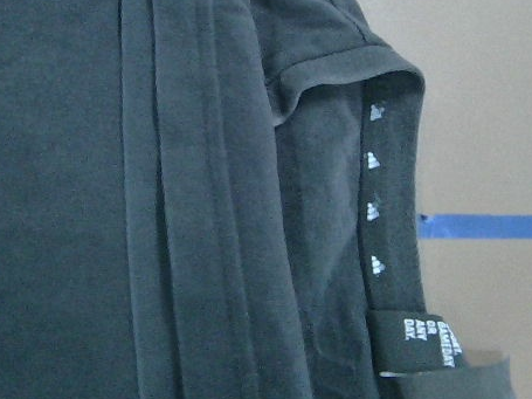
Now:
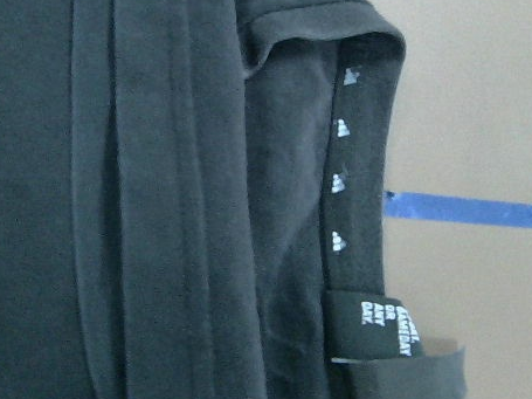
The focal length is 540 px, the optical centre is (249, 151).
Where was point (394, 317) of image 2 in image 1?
[436, 332]
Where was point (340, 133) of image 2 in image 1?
[371, 165]
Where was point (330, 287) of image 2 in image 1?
[373, 307]
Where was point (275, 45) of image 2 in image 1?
[303, 92]
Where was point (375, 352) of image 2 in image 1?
[420, 365]
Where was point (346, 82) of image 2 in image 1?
[372, 118]
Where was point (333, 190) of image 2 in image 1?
[369, 218]
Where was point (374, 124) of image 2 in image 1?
[402, 154]
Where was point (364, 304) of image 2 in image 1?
[406, 321]
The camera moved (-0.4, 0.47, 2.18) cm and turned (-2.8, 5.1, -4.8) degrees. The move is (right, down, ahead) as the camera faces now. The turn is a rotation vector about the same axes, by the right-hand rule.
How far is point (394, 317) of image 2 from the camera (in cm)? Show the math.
Same point in image 1: (436, 332)
Lens distortion: small
Without the rotation = (436, 332) rotated by (2.8, -5.1, 4.8) degrees = (367, 311)
Disparity in x = 367 - 394 = -27 px
Pixels from centre = 367 - 249 = 118 px
Depth = (focal length × move right - pixels from centre × move ahead) / disparity = (540 × (-0.4) - 118 × 2.18) / (-27) = (-216 - 257.24) / (-27) = -473.24 / (-27) = 17.5 cm
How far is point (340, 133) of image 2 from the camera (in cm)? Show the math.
Same point in image 1: (371, 165)
Lens distortion: small
Without the rotation = (371, 165) rotated by (2.8, -5.1, 4.8) degrees = (321, 147)
Disparity in x = 321 - 340 = -19 px
Pixels from centre = 321 - 249 = 72 px
Depth = (focal length × move right - pixels from centre × move ahead) / disparity = (540 × (-0.4) - 72 × 2.18) / (-19) = (-216 - 156.96) / (-19) = -372.96 / (-19) = 19.6 cm
